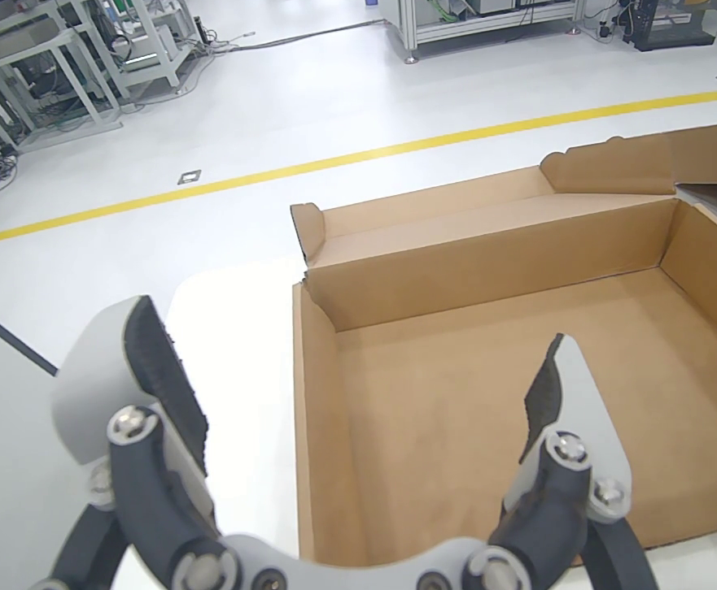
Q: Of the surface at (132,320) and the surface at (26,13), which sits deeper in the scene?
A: surface at (26,13)
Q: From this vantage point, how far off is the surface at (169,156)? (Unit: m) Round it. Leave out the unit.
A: 2.4
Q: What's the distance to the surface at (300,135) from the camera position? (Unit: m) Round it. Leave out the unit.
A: 2.3
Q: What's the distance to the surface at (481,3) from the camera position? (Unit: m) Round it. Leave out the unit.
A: 2.6
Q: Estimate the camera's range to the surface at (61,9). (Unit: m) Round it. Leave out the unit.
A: 3.0
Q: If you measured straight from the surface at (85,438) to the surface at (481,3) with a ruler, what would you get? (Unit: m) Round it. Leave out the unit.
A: 3.3
